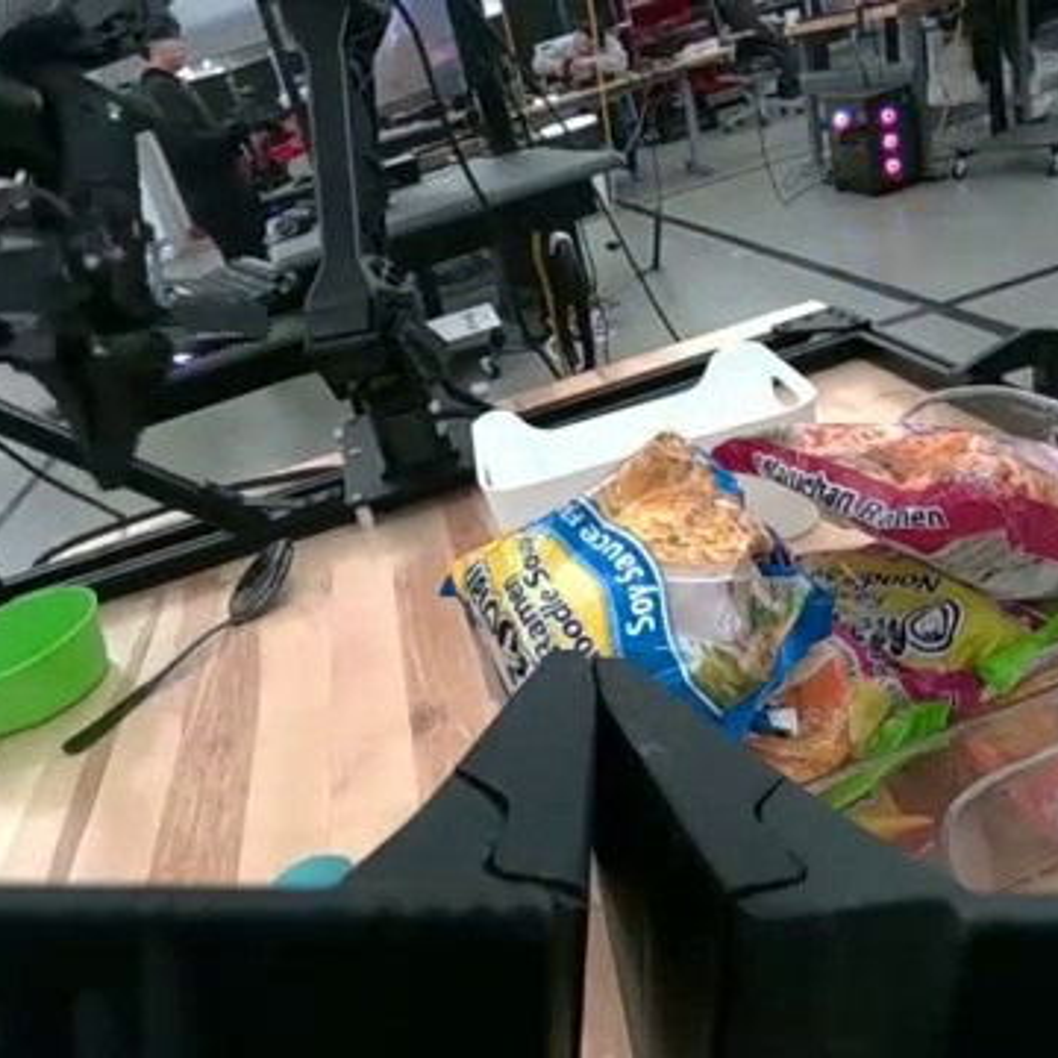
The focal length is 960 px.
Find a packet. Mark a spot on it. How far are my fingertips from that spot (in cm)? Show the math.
Where the fingertips would meet: at (596, 698), depth ≈ 10.9 cm
Packet: at (1035, 518), depth ≈ 27.9 cm
Forward = object depth − fingertip depth = 27.9 − 10.9 = 17.0 cm
Right of the fingertips ≈ 14.6 cm
Down from the fingertips ≈ -2.4 cm
Distance = √(forward² + right² + down²) = √(17.0² + 14.6² + (-2.4)²) = 22.5 cm
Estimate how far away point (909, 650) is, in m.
0.309
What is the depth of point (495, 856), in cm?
6.1
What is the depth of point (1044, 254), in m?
3.423
